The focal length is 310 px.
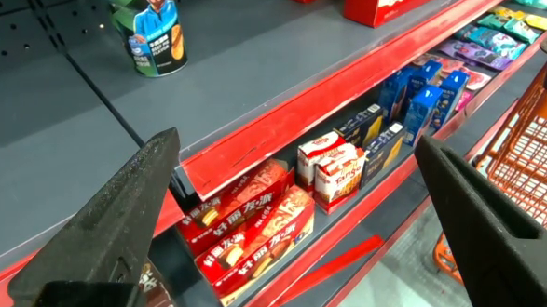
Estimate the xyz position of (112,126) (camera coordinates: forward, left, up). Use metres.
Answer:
(0.290, 0.152, 0.025)

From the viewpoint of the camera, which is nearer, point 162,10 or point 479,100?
point 162,10

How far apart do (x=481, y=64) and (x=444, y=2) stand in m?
0.71

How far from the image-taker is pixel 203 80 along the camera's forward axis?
334 millimetres

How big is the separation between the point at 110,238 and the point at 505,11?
1.55 m

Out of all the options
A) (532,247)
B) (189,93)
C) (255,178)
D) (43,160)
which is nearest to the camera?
(532,247)

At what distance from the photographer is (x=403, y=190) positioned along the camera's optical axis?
3.864 feet

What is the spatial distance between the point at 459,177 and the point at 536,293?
3.9 cm

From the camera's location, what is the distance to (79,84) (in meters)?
0.34

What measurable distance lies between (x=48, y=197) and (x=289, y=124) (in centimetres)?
21.8

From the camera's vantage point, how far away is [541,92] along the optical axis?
0.55 meters

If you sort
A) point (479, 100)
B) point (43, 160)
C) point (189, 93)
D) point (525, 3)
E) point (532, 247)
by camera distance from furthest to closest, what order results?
point (525, 3) → point (479, 100) → point (189, 93) → point (43, 160) → point (532, 247)

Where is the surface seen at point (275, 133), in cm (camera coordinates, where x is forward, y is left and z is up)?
(31.6, -0.1, 2.0)

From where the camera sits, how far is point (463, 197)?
96mm

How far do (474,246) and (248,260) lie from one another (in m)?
0.46

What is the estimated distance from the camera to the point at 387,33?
39.6 centimetres

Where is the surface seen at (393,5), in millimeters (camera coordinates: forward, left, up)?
(410, -157, 195)

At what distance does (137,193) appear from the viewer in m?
0.09

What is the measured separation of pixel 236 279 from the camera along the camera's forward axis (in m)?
0.51

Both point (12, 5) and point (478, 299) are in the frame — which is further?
point (12, 5)

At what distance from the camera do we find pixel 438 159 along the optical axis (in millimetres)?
111

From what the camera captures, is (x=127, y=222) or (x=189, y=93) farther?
(x=189, y=93)

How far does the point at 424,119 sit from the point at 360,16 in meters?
0.42
